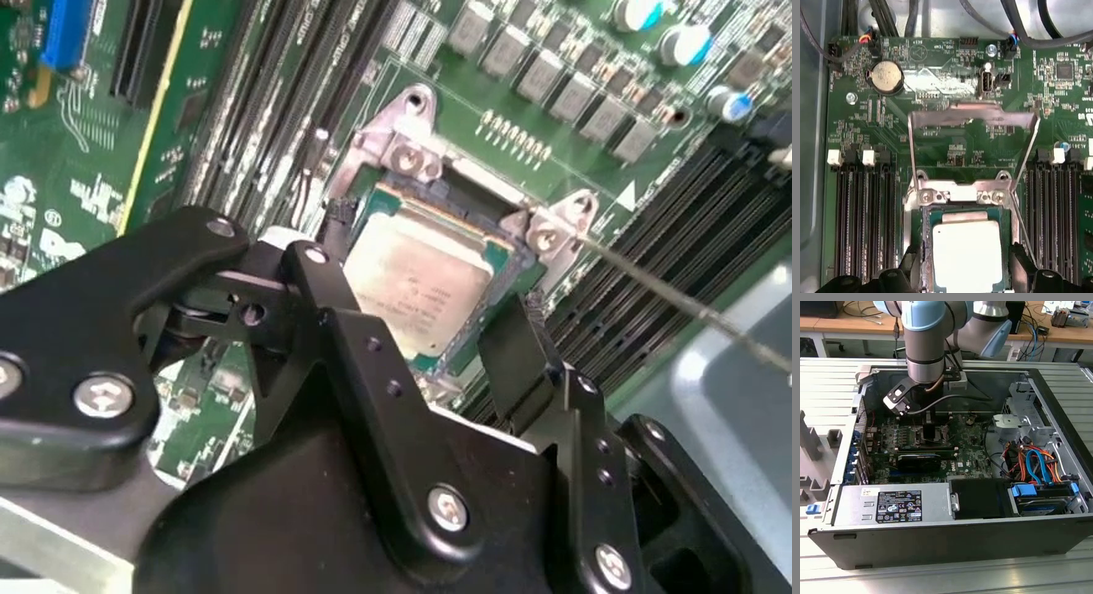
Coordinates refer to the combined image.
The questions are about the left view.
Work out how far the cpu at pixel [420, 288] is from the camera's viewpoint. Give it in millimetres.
Roughly 151 mm.
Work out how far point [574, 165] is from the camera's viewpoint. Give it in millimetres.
Roughly 136 mm.
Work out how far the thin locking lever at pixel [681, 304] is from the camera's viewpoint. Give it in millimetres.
Roughly 156 mm.
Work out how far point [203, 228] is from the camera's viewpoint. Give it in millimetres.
Roughly 102 mm.
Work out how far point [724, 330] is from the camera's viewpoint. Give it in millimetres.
Roughly 158 mm.
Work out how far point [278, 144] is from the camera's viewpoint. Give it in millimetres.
Roughly 137 mm.
